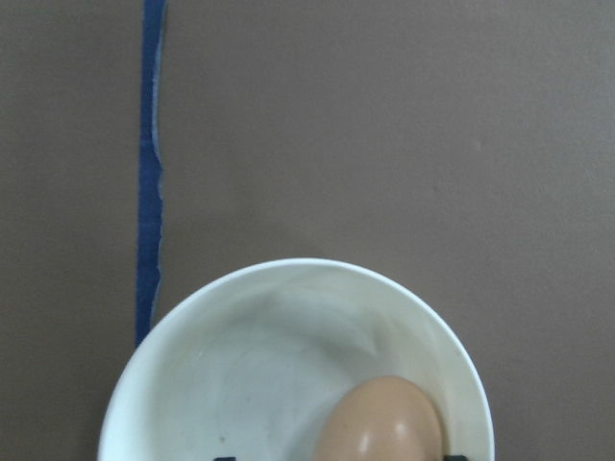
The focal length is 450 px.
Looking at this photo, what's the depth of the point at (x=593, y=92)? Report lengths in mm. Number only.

205

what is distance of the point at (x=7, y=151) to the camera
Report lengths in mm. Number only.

182

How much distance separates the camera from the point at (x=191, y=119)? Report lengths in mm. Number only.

189

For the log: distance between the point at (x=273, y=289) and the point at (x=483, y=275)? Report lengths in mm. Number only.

93

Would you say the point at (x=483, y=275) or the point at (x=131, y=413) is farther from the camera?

point at (x=483, y=275)

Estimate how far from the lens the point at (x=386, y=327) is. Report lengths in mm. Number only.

179

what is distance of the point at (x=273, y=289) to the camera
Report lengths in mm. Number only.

176

